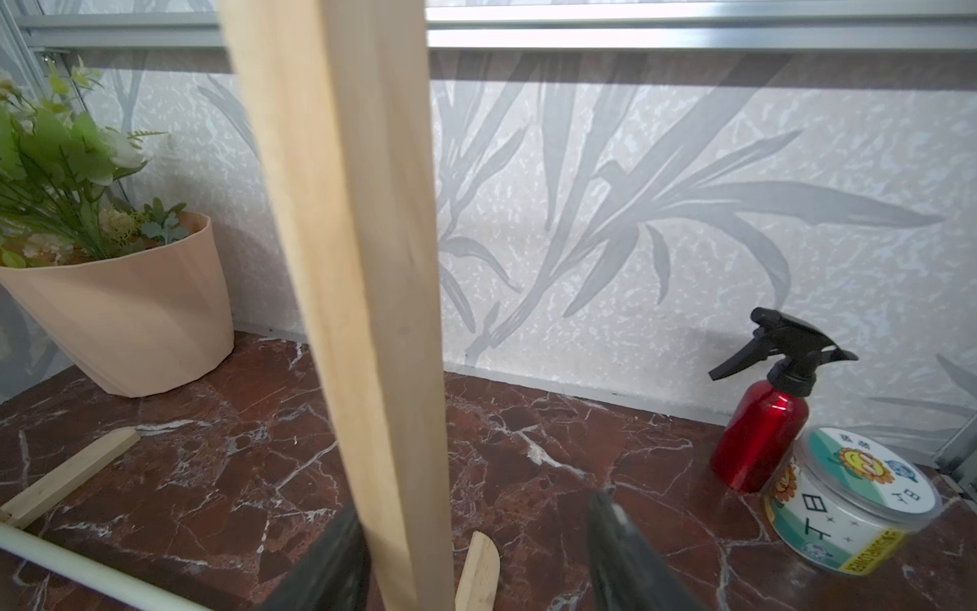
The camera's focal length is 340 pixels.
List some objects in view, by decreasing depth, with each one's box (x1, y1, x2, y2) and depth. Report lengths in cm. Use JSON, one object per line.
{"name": "red spray bottle", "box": [709, 308, 857, 493], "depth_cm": 31.6}
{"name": "round tin can", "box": [764, 427, 941, 575], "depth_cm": 27.4}
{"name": "wooden stick", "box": [455, 531, 500, 611], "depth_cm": 26.9}

